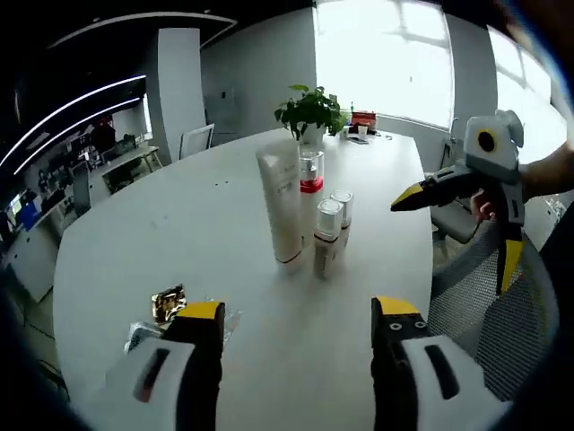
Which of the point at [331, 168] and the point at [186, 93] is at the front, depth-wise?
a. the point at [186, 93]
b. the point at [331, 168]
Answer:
b
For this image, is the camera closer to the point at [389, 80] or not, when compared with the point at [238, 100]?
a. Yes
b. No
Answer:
a
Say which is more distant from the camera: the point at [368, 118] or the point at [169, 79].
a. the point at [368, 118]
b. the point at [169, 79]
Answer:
b
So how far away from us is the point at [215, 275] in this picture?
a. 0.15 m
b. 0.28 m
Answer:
b
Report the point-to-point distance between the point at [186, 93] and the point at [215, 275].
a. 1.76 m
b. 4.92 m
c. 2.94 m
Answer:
c
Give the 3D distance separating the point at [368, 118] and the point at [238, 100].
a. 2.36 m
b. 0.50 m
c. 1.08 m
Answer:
a
